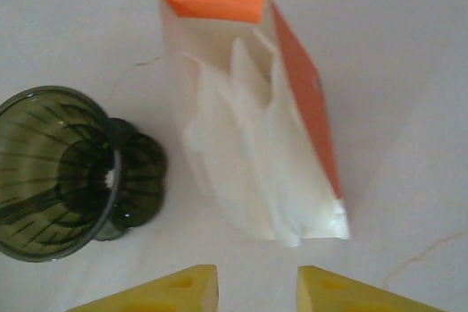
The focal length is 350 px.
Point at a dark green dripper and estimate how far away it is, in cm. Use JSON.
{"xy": [50, 174], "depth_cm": 25.4}
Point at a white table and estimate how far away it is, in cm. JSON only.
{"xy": [433, 50], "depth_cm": 25.8}
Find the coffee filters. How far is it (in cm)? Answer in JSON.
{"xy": [237, 147], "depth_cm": 17.4}
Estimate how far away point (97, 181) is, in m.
0.282
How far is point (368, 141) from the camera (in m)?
0.259
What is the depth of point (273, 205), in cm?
19.1
